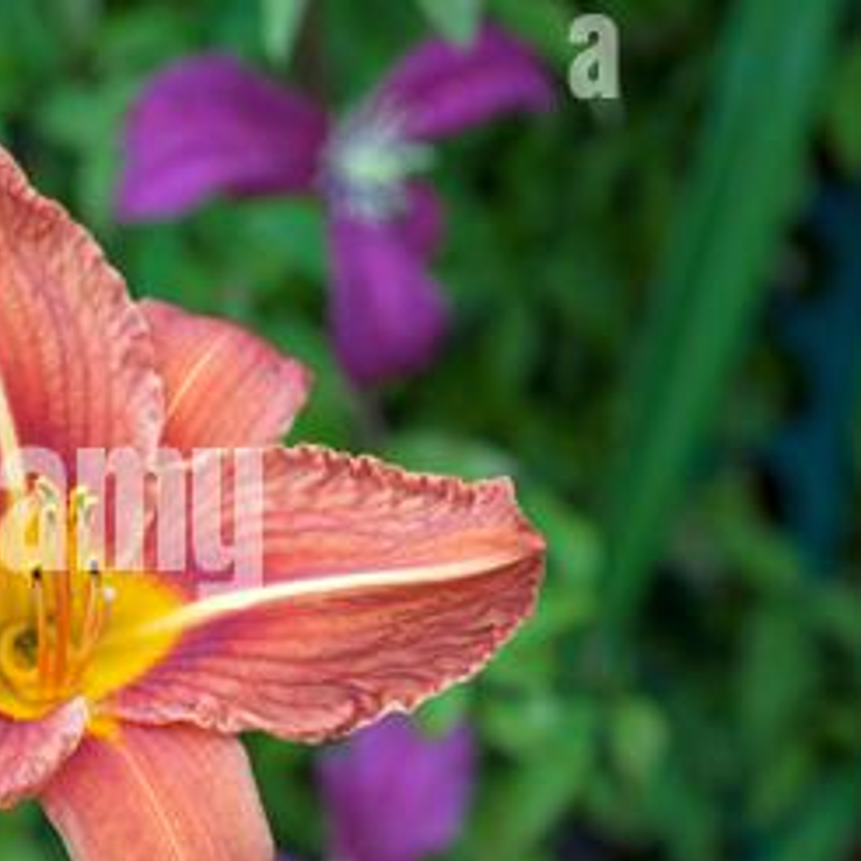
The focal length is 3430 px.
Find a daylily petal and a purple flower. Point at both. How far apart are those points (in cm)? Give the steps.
Daylily petal: pixel (334, 593), depth ≈ 44.1 cm
Purple flower: pixel (334, 166), depth ≈ 64.1 cm
Offset in the image plane ≈ 7.9 cm
Depth offset = 64.1 - 44.1 = 20.0 cm
Straight-line distance = sqrt(offset in the image plane^2 + depth offset^2) = sqrt(7.9^2 + 20.0^2) = 21.5 cm
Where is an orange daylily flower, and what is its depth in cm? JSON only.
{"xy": [89, 621], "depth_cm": 46.6}
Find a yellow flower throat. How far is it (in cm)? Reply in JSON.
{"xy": [57, 614], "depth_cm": 46.6}
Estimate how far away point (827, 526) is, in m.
0.782
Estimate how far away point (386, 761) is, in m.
0.650
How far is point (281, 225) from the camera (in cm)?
65.6
